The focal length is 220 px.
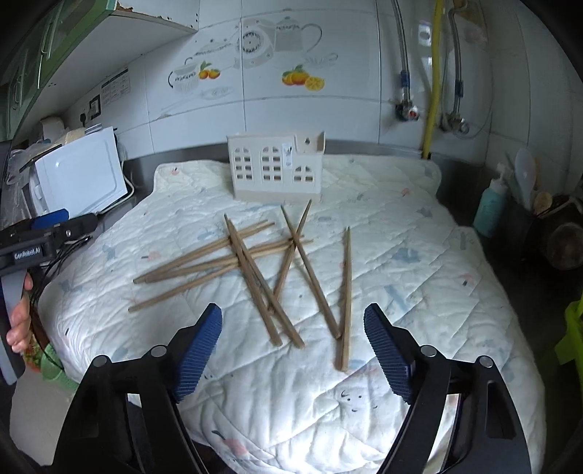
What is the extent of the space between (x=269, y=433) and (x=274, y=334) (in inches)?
3.81

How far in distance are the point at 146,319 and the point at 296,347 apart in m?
0.17

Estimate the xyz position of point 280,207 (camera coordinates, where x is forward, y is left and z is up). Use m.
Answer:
(0.429, 0.019, 0.078)

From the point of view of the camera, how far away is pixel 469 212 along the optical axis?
1.439 ft

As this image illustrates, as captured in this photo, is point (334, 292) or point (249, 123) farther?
point (249, 123)

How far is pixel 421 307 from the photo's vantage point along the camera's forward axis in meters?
0.21

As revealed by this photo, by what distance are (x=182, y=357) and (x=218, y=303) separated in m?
0.18

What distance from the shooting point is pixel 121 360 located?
0.534ft

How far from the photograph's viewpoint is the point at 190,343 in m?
0.07

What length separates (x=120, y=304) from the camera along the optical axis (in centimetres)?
22.7

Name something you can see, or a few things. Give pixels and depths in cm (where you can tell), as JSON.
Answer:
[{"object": "beige utensil holder", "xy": [277, 167], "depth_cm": 41.3}, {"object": "cream quilted mat", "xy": [400, 262], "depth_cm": 28.1}, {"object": "teal bottle", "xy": [490, 208]}, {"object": "white appliance", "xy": [80, 175]}]

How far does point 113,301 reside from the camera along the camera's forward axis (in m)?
0.23

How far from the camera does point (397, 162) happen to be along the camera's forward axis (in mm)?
452

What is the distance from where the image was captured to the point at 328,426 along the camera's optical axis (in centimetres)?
12.8

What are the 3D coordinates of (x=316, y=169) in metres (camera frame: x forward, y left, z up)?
(0.406, -0.049, 0.149)

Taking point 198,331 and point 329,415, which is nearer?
point 198,331

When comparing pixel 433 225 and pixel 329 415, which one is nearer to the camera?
pixel 329 415

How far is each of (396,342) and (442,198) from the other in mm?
562
